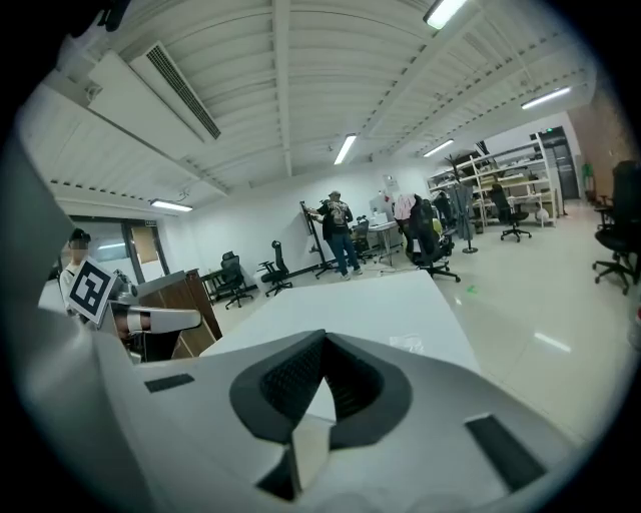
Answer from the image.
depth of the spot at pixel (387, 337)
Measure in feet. 1 ft.
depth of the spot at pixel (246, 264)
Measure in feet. 13 ft.
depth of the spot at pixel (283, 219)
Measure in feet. 13 ft.
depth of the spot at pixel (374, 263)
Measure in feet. 10 ft.
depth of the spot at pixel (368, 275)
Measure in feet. 9 ft.
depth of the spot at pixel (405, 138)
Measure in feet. 10 ft.
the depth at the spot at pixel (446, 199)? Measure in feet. 9 ft.
